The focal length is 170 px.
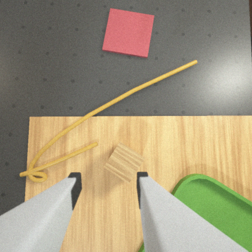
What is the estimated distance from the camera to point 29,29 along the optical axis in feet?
0.984

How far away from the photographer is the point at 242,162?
0.272 meters

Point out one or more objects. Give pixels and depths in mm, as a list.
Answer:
- cube [124,162]: 231 mm
- tile [128,33]: 295 mm

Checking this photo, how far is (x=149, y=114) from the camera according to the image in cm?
28.4

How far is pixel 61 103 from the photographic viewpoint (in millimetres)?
285

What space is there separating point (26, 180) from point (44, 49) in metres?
0.221

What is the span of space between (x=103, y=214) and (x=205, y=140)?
0.657ft

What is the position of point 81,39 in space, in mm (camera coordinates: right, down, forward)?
(-77, -151, 298)

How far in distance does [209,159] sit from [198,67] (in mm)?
157

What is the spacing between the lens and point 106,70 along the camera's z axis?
0.292 m

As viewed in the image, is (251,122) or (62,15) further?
(62,15)

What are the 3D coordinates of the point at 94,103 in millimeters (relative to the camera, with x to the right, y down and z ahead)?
(-53, -38, 285)

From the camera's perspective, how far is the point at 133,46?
0.960 feet

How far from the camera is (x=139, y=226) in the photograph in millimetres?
260

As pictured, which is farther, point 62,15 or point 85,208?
point 62,15

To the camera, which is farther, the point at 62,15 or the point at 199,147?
the point at 62,15

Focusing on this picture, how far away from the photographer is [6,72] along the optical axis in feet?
0.954

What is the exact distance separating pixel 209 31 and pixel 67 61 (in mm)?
256
